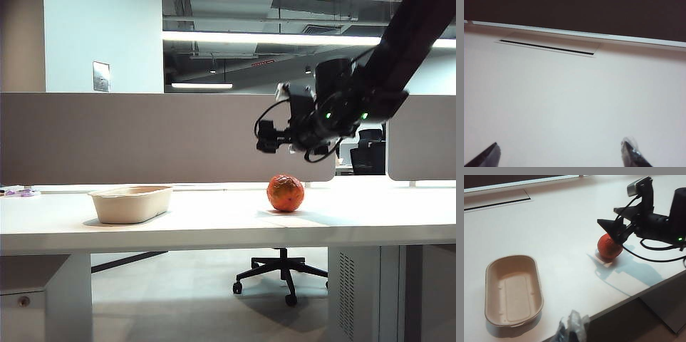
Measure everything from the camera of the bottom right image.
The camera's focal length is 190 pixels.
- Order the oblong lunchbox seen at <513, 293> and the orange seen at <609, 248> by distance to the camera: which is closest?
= oblong lunchbox
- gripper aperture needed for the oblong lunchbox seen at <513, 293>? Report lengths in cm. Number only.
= 11.6
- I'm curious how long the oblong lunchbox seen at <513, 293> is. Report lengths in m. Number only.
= 0.181
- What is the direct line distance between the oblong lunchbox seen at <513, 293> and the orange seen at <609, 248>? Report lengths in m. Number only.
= 0.277
